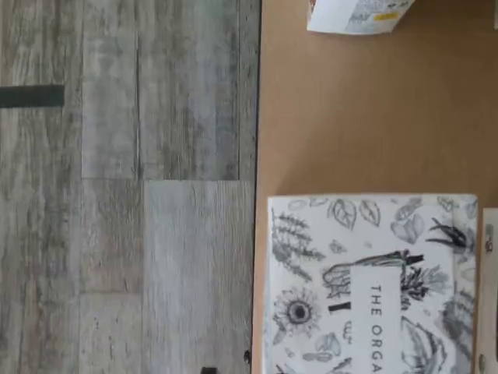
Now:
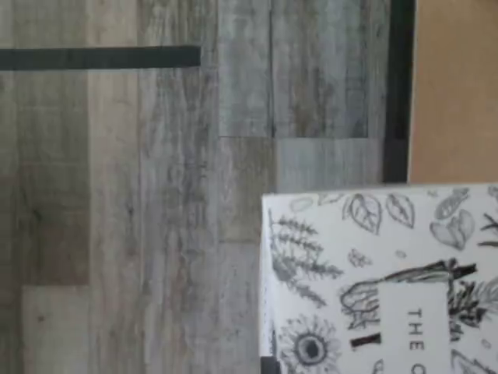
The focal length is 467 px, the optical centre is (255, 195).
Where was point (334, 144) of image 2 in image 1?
[205, 186]
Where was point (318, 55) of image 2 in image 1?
[187, 95]
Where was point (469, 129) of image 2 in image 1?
[317, 171]
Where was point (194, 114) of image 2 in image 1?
[57, 155]
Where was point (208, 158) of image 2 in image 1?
[70, 201]
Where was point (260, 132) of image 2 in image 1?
[126, 174]
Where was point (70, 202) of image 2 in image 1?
out of view
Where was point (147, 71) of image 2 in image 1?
[9, 110]
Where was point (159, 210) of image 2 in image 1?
[18, 257]
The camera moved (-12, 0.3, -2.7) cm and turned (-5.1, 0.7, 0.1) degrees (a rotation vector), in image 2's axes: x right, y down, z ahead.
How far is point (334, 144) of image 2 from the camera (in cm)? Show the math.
Same point in image 1: (205, 186)
Lens distortion: small
Corrected for the turn = (205, 186) rotated by (5.1, -0.7, -0.1) degrees = (199, 144)
Shift in x = 199 - 334 = -135 px
Pixels from centre = 199 - 255 = -56 px
Depth = (focal length × move right - pixels from centre × move ahead) / shift = (467 × (-12) - (-56) × (-2.7)) / (-135) = (-5604 - 151.2) / (-135) = -5755.2 / (-135) = 42.6 cm
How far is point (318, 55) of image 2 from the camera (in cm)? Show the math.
Same point in image 1: (187, 95)
Lens distortion: small
Corrected for the turn = (187, 95) rotated by (5.1, -0.7, -0.1) degrees = (179, 50)
Shift in x = 179 - 318 = -139 px
Pixels from centre = 179 - 255 = -76 px
Depth = (focal length × move right - pixels from centre × move ahead) / shift = (467 × (-12) - (-76) × (-2.7)) / (-139) = (-5604 - 205.2) / (-139) = -5809.2 / (-139) = 41.8 cm
